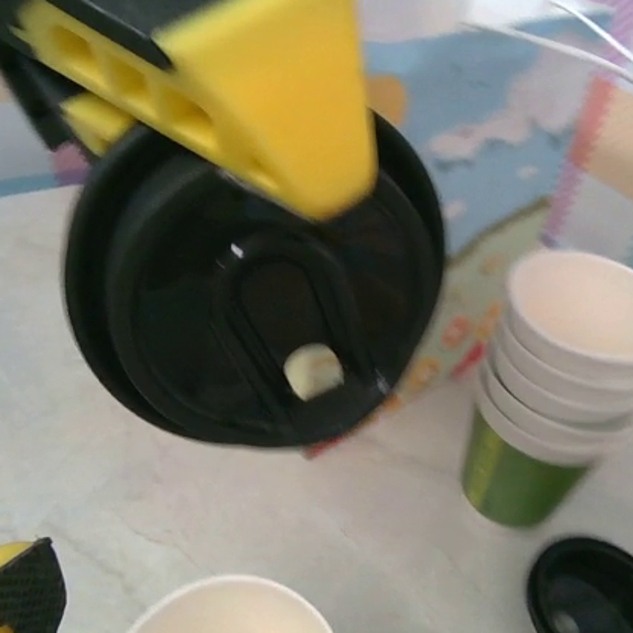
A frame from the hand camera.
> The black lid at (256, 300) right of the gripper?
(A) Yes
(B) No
B
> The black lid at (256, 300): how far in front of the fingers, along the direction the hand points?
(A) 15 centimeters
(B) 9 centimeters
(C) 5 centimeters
C
